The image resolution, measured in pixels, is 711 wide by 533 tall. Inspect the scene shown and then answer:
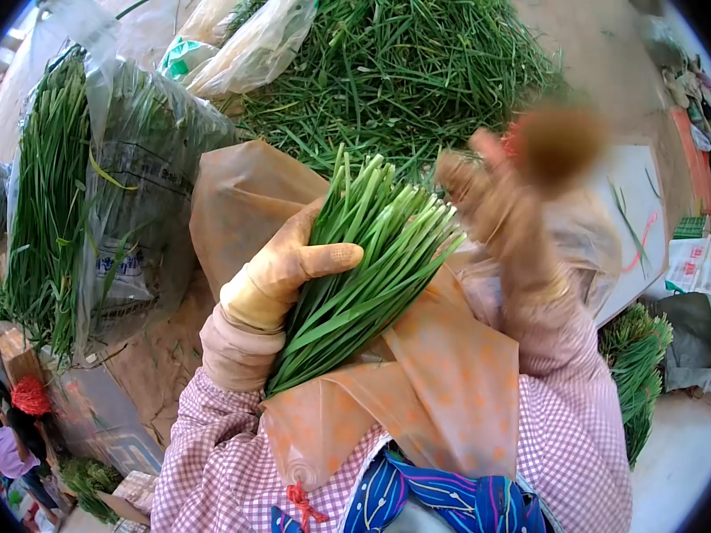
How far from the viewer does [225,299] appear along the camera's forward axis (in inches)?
8.89

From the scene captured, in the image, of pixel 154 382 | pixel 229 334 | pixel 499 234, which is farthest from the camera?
pixel 154 382

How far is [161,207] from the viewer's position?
13.89 inches

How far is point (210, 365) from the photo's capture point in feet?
0.784

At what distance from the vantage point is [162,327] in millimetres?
652

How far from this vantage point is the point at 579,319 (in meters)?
0.221

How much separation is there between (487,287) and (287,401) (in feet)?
1.060

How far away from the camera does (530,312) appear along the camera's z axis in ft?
0.810

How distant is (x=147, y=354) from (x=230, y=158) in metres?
0.809

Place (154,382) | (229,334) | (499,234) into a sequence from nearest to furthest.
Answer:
(229,334), (499,234), (154,382)

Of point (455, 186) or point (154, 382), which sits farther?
point (154, 382)

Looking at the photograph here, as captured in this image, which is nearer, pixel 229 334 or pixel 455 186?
pixel 229 334

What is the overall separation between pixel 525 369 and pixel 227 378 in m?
0.348

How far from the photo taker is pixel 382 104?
584 mm

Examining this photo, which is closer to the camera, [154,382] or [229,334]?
[229,334]

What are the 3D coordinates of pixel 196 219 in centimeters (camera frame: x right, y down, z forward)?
(-17.5, -5.2, 26.2)

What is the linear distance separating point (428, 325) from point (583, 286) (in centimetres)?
23.7

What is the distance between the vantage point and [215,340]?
0.730ft

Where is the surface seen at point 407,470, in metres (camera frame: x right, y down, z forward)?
(0.033, 0.124, 0.130)

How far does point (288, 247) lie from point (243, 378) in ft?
0.473

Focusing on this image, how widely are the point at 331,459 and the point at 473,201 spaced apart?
273 millimetres

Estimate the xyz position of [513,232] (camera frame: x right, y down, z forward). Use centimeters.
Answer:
(15.7, -3.4, 23.7)

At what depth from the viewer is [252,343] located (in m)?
0.226
